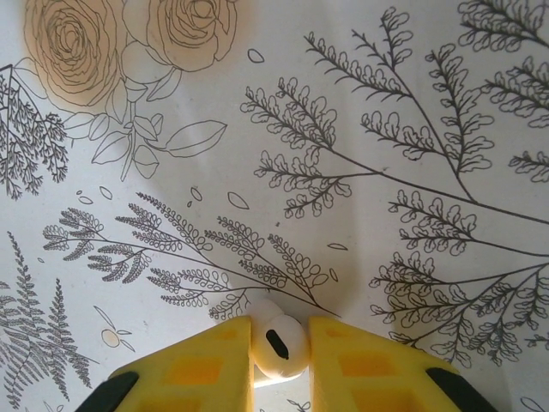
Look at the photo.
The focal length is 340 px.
camera to the spot at x=460, y=221 distance pls
Use cm.
7.4 centimetres
What's the depth to the spot at x=306, y=92 (cm)?
7.8 centimetres
How far into the scene is the spot at x=401, y=40, counting from the camera (cm)?
6.9 centimetres
In the actual world, the spot at x=401, y=40 is how far from the spot at x=460, y=221 (cm)?
4.1 centimetres
What distance separates the spot at x=65, y=79 from the spot at x=256, y=360 (cm)?
10.1 centimetres
